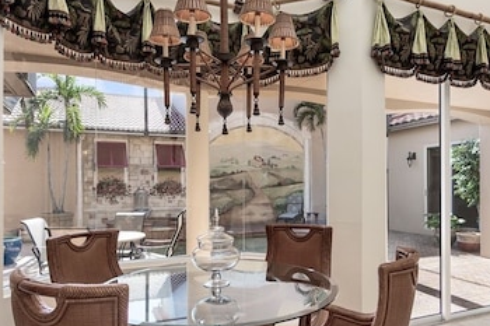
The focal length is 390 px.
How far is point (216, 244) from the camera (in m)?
2.029
